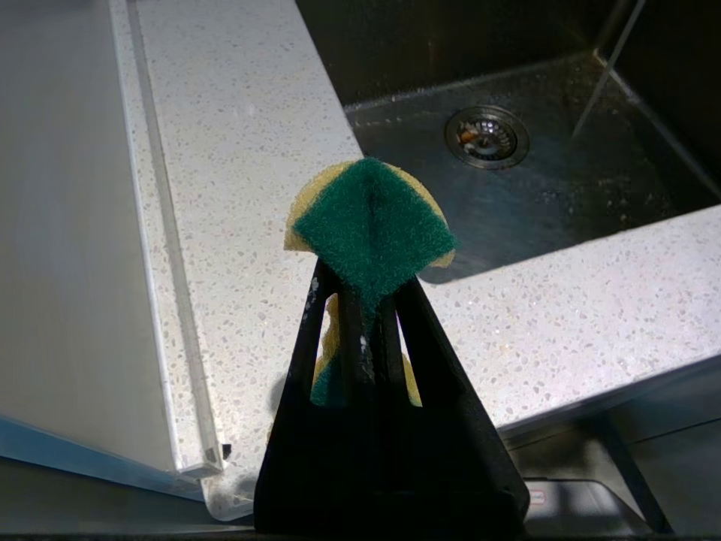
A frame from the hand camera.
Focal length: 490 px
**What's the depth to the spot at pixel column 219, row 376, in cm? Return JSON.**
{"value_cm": 30.4}

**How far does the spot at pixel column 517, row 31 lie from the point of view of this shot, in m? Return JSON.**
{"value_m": 0.706}

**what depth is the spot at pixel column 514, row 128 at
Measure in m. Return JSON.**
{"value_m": 0.728}

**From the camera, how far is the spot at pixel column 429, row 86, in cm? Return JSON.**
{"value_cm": 72.8}

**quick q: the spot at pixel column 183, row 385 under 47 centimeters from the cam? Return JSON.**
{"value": true}

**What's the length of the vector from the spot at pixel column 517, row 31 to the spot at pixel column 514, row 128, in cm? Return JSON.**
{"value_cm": 13.2}

